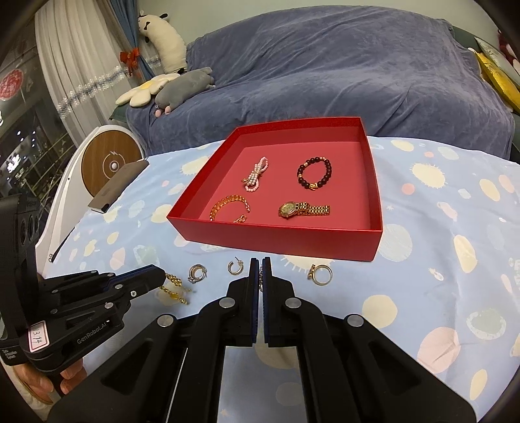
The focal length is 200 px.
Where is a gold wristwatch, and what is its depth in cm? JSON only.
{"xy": [291, 209], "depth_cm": 23.9}
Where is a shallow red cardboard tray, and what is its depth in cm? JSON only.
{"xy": [349, 234], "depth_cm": 15.2}
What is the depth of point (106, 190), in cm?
47.3
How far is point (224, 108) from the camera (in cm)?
84.0
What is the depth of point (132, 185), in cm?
46.3
